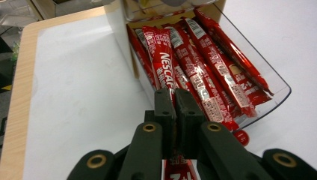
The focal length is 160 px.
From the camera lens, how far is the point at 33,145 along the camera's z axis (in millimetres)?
196

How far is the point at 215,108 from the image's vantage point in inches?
6.19

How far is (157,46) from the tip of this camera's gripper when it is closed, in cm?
5.2

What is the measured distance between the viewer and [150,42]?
14.2 centimetres

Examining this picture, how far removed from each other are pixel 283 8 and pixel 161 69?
38.4 cm

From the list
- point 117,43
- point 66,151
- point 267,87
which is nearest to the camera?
point 267,87

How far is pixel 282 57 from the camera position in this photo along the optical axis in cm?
26.2

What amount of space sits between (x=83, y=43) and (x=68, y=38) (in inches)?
1.56

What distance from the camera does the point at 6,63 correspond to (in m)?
1.168

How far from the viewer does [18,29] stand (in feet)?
4.698

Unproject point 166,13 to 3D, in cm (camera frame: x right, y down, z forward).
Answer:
(0.9, -7.7, 16.4)

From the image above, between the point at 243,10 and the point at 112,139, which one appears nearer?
the point at 112,139

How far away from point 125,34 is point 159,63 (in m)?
0.067

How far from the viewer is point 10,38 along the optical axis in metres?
1.361

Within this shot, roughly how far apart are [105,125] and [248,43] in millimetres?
268

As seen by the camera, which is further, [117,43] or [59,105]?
[117,43]

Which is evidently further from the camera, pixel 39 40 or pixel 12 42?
pixel 12 42

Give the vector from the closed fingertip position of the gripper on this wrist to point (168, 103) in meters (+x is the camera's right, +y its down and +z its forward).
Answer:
(-0.004, 0.000, -0.026)

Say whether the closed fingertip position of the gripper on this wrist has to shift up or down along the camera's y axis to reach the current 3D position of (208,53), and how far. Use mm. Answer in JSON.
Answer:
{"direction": "up", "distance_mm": 50}

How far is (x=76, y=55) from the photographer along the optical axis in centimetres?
28.9

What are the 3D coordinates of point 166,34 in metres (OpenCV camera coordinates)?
(0.007, -0.052, 0.154)

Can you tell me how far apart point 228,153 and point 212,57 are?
0.145m

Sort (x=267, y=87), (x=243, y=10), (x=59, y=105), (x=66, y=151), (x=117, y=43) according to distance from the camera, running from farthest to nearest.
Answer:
(x=243, y=10) → (x=117, y=43) → (x=59, y=105) → (x=66, y=151) → (x=267, y=87)

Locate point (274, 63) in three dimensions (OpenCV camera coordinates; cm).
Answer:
(18.5, -4.3, 25.6)

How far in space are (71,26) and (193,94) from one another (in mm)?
315

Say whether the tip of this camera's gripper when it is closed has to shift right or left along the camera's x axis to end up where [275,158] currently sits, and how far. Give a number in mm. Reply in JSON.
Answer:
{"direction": "right", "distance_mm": 30}

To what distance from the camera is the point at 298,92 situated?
0.223 meters
